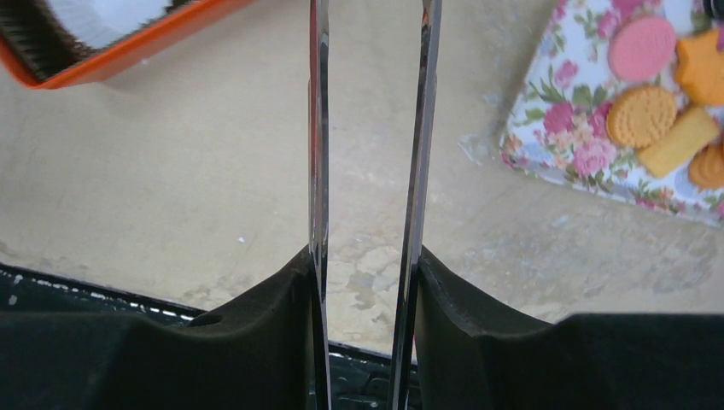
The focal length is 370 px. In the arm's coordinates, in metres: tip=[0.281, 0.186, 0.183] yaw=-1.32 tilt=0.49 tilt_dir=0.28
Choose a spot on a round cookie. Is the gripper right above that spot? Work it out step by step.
Round cookie: at (642, 47)
Where the gripper would land: (370, 146)
Gap right in the picture ≈ 0.201 m
Gap up in the picture ≈ 0.075 m
Picture right, in the arm's axes = (cos(yaw), sin(yaw)) = (cos(-1.32), sin(-1.32)) = (0.248, -0.969)
Picture up, in the arm's axes = (-sin(yaw), cos(yaw)) = (0.969, 0.248)
Move = gap right × picture right + gap up × picture up = 0.201 × (0.248, -0.969) + 0.075 × (0.969, 0.248) = (0.123, -0.176) m
Target = tip + move = (0.281, 0.186) + (0.123, -0.176) = (0.404, 0.010) m
Length of the move = √(0.123² + (-0.176)²) = 0.215 m
Lined up (within 0.02 m)? 0.215 ≥ 0.02, so no
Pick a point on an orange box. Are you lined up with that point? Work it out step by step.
Orange box: at (102, 61)
Where the gripper would land: (370, 146)
Gap right in the picture ≈ -0.166 m
Gap up in the picture ≈ 0.068 m
Picture right, in the arm's axes = (cos(yaw), sin(yaw)) = (cos(-1.32), sin(-1.32)) = (0.248, -0.969)
Picture up, in the arm's axes = (-sin(yaw), cos(yaw)) = (0.969, 0.248)
Move = gap right × picture right + gap up × picture up = -0.166 × (0.248, -0.969) + 0.068 × (0.969, 0.248) = (0.025, 0.178) m
Target = tip + move = (0.281, 0.186) + (0.025, 0.178) = (0.306, 0.364) m
Length of the move = √(0.025² + 0.178²) = 0.180 m
Lined up (within 0.02 m)? 0.180 ≥ 0.02, so no
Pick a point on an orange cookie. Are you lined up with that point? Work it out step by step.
Orange cookie: at (642, 114)
Where the gripper would land: (370, 146)
Gap right in the picture ≈ 0.211 m
Gap up in the picture ≈ 0.029 m
Picture right, in the arm's axes = (cos(yaw), sin(yaw)) = (cos(-1.32), sin(-1.32)) = (0.248, -0.969)
Picture up, in the arm's axes = (-sin(yaw), cos(yaw)) = (0.969, 0.248)
Move = gap right × picture right + gap up × picture up = 0.211 × (0.248, -0.969) + 0.029 × (0.969, 0.248) = (0.080, -0.197) m
Target = tip + move = (0.281, 0.186) + (0.080, -0.197) = (0.361, -0.011) m
Length of the move = √(0.080² + (-0.197)²) = 0.213 m
Lined up (within 0.02 m)? 0.213 ≥ 0.02, so no
